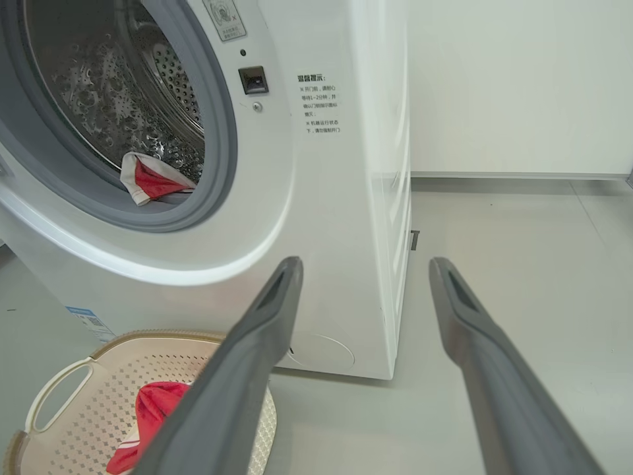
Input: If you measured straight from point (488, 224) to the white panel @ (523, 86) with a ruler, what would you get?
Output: 32.8 cm
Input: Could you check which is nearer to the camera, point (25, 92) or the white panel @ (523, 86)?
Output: point (25, 92)
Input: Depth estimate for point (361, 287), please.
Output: 38.7 cm
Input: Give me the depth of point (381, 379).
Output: 53.2 cm
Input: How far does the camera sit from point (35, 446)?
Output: 39.6 cm
